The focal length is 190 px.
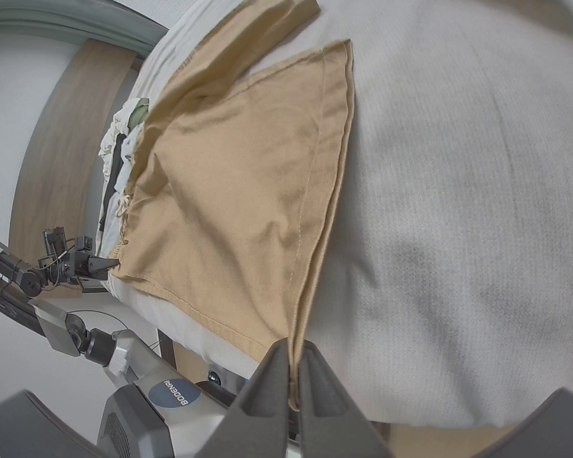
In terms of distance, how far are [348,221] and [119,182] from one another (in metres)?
0.575

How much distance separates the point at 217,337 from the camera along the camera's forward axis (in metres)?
0.181

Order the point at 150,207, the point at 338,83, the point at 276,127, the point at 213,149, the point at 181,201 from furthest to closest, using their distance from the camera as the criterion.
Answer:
the point at 150,207, the point at 181,201, the point at 213,149, the point at 276,127, the point at 338,83

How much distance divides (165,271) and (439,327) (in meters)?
0.277

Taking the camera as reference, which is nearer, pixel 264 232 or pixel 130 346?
pixel 264 232

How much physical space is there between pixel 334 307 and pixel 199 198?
0.482ft

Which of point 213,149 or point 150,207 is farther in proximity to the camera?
point 150,207

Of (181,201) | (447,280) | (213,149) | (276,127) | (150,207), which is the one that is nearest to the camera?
(447,280)

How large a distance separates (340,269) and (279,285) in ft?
0.134

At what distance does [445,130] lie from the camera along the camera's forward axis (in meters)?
0.084

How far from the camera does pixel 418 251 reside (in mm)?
92

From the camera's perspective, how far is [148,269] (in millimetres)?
248

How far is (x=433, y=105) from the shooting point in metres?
0.087

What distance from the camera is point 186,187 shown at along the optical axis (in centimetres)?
18.2

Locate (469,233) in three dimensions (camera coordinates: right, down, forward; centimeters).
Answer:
(9.4, 0.1, 7.7)

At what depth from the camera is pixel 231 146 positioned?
171 mm

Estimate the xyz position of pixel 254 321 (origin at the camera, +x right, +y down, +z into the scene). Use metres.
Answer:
(-0.025, 0.069, 0.136)

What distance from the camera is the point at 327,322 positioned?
0.117 metres

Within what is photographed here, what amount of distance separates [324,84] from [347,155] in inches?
2.46

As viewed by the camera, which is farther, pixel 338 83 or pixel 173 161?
pixel 173 161

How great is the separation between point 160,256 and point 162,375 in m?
0.213

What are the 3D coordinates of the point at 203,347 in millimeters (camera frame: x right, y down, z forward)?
(-100, 139, 198)

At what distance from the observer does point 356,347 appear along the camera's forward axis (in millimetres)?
105
